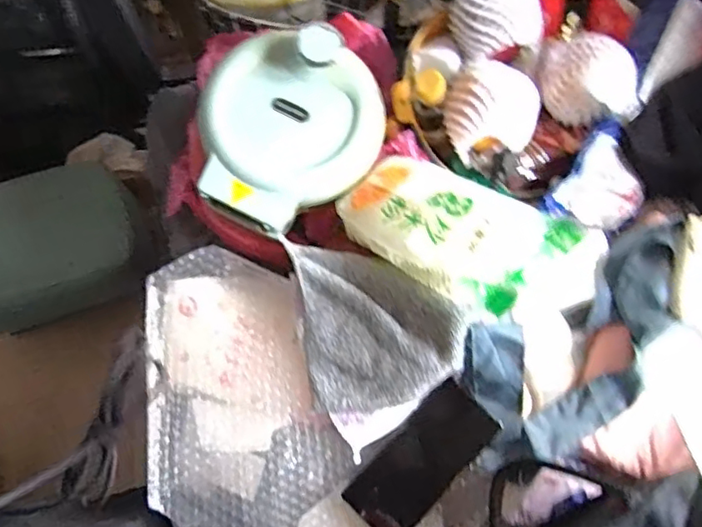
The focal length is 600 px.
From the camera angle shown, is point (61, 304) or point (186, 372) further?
point (61, 304)

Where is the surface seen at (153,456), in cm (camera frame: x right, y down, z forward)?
(-20.3, 19.8, 61.2)

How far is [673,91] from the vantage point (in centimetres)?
63.8

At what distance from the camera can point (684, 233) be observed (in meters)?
0.548

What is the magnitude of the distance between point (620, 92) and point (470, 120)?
0.161 metres

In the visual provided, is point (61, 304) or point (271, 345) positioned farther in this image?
point (61, 304)

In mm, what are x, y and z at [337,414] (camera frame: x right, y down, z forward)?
(-14, 152, 599)

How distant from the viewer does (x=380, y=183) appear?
62.5cm

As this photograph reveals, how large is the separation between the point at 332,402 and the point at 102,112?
28.79 inches

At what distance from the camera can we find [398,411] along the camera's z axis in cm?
58.7

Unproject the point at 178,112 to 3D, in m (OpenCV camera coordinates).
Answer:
(-0.222, -0.193, 0.763)

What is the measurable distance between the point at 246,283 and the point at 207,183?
11.5cm

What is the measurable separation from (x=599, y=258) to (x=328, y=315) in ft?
0.888

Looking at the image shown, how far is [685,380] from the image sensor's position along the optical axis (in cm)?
57.2

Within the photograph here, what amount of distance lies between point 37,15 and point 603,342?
0.841 metres

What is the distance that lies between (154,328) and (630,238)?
0.490 metres

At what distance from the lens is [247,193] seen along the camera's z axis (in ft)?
1.989

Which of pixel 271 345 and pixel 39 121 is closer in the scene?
pixel 271 345

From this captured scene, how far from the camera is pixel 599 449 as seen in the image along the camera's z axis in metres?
0.568

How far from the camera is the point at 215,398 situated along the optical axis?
2.024 feet

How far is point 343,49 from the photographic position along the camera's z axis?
615 millimetres
